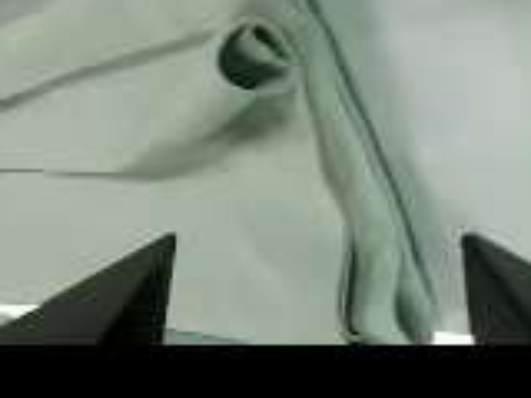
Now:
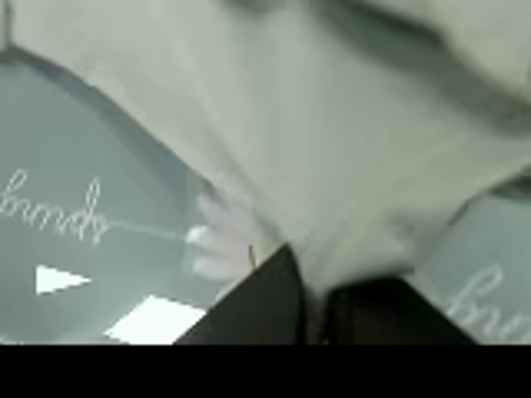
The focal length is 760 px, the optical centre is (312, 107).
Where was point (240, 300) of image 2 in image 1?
on the gripper
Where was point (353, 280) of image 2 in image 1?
on the gripper
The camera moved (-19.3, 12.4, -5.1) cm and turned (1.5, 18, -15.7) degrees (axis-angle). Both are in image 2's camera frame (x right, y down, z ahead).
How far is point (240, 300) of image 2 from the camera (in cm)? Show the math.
Same point in image 1: it moves with the camera, so can't triangulate
Depth by eye ≈ 15.0 cm
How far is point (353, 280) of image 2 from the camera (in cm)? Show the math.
Same point in image 1: it moves with the camera, so can't triangulate
Depth by eye ≈ 16.4 cm
